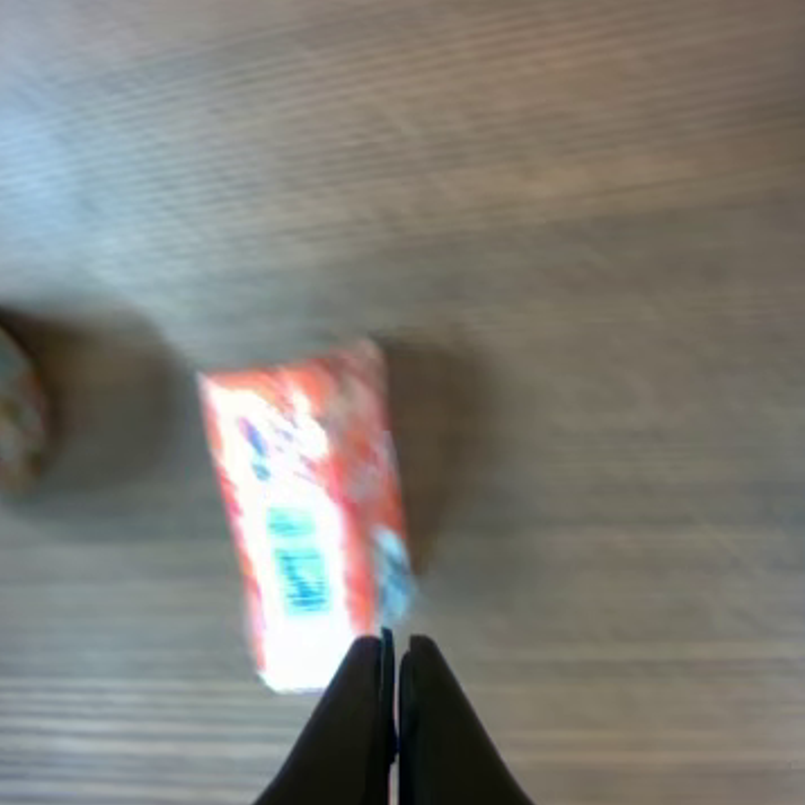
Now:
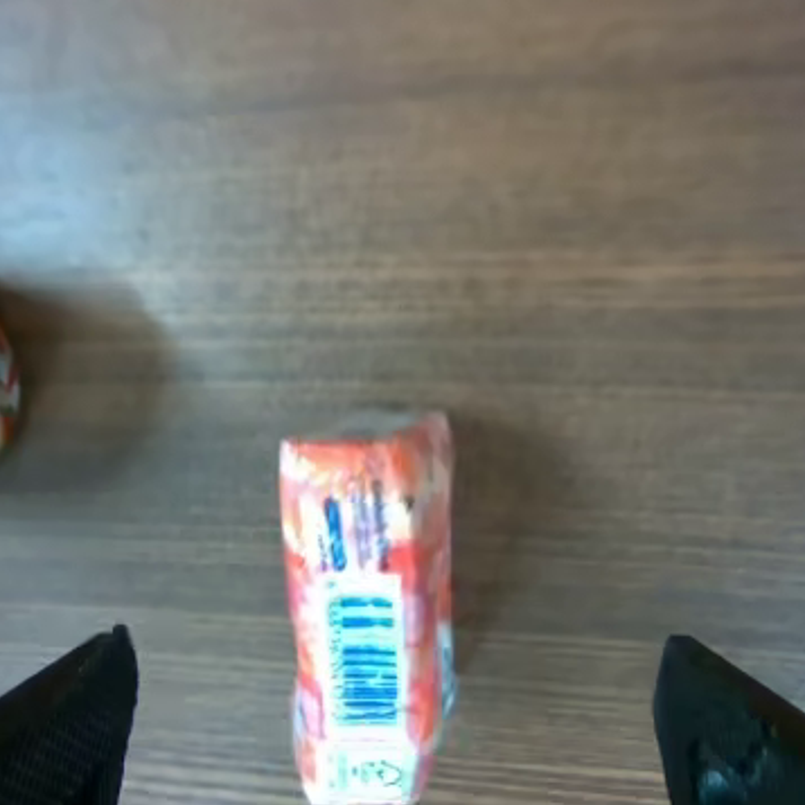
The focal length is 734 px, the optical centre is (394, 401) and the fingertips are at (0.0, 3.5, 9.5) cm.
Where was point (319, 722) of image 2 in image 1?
[263, 617]
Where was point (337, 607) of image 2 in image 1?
[270, 520]
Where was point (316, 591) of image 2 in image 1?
[250, 506]
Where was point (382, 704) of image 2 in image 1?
[319, 601]
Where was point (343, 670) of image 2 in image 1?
[285, 574]
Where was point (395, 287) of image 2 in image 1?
[320, 230]
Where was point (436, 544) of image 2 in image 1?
[359, 457]
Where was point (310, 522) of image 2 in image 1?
[235, 445]
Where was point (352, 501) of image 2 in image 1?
[267, 421]
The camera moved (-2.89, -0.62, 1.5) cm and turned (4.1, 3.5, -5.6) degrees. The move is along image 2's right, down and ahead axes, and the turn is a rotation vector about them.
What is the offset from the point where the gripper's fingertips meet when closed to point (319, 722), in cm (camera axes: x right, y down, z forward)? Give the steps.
Same point in image 1: (263, 617)
Lens distortion: small
Without the rotation = (263, 617) rotated by (-4.1, -3.5, 5.6) degrees = (189, 662)
Shift in x = 189 - 319 = -130 px
Pixels from centre = 189 - 394 = -205 px
Depth = (focal length · move right - pixels from centre · move ahead) / shift = (734 · (-2.89) - (-205) · 1.5) / (-130) = (-2121.26 - (-307.5)) / (-130) = -1813.76 / (-130) = 14.0 cm
Right of the camera = (x - centre x) · depth / focal length = (319 - 394) · 14.0 / 734 = -1.4 cm
Down from the camera = (y - centre y) · depth / focal length = (722 - 401) · 14.0 / 734 = 6.1 cm
From the fingertips = (right, down, depth) - fingertips = (-1.4, 6.1, 14.0) - (0.0, 3.5, 9.5) = (-1.4, 2.6, 4.5) cm
Between the fingers? no
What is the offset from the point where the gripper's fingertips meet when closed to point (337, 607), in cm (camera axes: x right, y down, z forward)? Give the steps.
Same point in image 1: (270, 520)
Lens distortion: small
Without the rotation = (270, 520) rotated by (-4.1, -3.5, 5.6) degrees = (207, 561)
Shift in x = 207 - 337 = -130 px
Pixels from centre = 207 - 394 = -187 px
Depth = (focal length · move right - pixels from centre · move ahead) / shift = (734 · (-2.89) - (-187) · 1.5) / (-130) = (-2121.26 - (-280.5)) / (-130) = -1840.76 / (-130) = 14.2 cm
Right of the camera = (x - centre x) · depth / focal length = (337 - 394) · 14.2 / 734 = -1.1 cm
Down from the camera = (y - centre y) · depth / focal length = (607 - 401) · 14.2 / 734 = 4.0 cm
From the fingertips = (right, down, depth) - fingertips = (-1.1, 4.0, 14.2) - (0.0, 3.5, 9.5) = (-1.1, 0.5, 4.7) cm
Between the fingers? no
